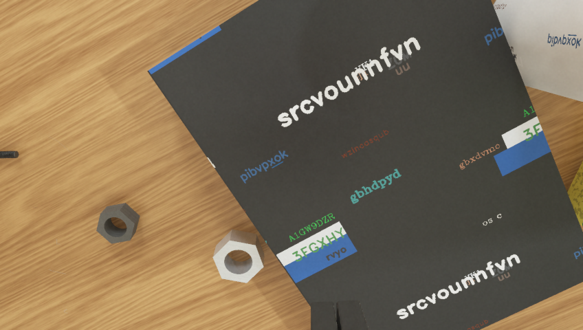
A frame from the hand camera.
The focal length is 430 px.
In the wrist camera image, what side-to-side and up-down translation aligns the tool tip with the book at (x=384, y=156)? The horizontal and vertical correction to target the book at (x=384, y=156) is 3.2 centimeters to the right and 1.9 centimeters up.
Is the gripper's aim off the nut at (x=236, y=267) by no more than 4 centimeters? No.
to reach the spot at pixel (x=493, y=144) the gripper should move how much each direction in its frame Getting the fingertips onto the spot at pixel (x=493, y=144) requires moving 8.4 centimeters to the right, 2.4 centimeters up and 8.8 centimeters forward.
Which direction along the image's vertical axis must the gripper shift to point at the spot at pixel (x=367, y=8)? As shown by the wrist cam, the gripper reaches the spot at pixel (x=367, y=8) in aim by moving up.
